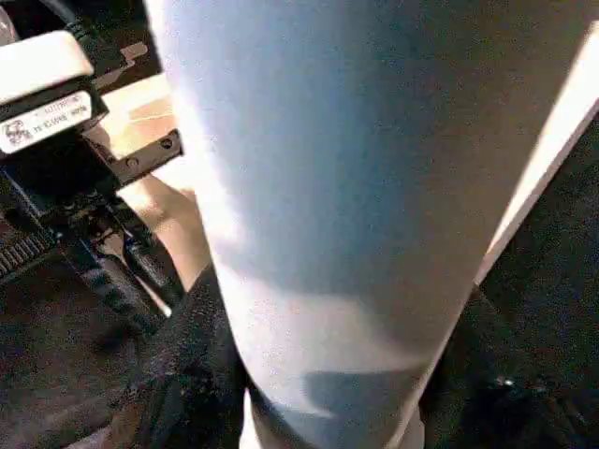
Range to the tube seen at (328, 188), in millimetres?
44 mm
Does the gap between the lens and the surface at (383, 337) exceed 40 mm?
Yep
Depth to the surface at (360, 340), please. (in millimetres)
61 mm
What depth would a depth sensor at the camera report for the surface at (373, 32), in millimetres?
34 mm
